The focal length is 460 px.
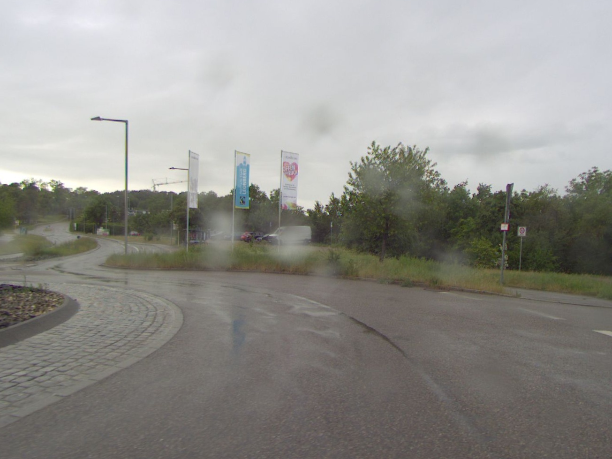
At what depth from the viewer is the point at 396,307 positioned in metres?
9.41

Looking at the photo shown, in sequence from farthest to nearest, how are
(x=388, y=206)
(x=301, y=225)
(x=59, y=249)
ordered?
(x=301, y=225)
(x=59, y=249)
(x=388, y=206)

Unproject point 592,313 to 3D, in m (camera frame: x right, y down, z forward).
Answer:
(5.79, 1.64, 9.47)

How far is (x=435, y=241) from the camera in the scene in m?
58.4

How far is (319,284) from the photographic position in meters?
13.2

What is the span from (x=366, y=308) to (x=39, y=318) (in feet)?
19.1

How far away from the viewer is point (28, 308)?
7.40m

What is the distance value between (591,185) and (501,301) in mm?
48242

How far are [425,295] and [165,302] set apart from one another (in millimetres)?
6213

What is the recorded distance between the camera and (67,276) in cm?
1544

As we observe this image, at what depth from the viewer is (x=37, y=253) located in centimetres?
3280

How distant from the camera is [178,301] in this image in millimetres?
9829

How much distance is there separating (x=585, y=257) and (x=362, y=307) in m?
43.1

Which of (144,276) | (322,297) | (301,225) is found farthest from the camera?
(301,225)

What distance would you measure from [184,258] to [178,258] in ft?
1.30

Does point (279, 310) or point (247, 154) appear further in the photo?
point (247, 154)

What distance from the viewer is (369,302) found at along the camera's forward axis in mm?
10206

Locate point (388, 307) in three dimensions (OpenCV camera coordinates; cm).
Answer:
(169, 156, 958)

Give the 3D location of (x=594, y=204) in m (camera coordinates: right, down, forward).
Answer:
(24.60, -2.01, 40.20)

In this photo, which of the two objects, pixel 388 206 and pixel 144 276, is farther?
pixel 388 206

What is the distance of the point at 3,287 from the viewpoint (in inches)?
404

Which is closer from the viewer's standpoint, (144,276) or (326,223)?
(144,276)

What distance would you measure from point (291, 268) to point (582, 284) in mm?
10336
